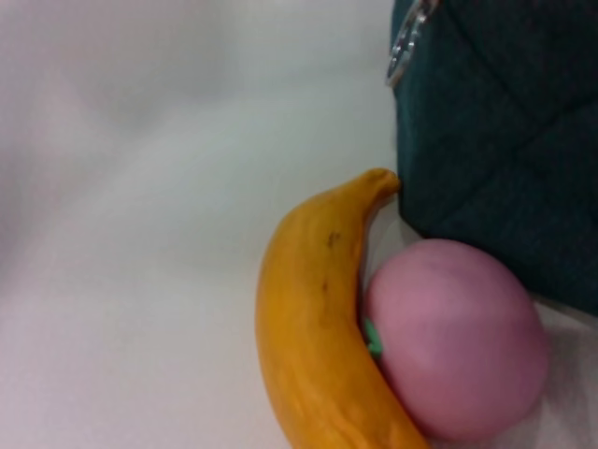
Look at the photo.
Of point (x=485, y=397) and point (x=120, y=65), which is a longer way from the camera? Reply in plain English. My answer is point (x=120, y=65).
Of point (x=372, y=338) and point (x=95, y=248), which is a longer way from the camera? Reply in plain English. My answer is point (x=95, y=248).
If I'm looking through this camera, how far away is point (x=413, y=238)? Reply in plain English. Around 21 centimetres.
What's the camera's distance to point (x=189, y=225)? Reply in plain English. It's about 22 centimetres away.
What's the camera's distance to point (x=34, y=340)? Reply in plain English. Roughly 20 centimetres.
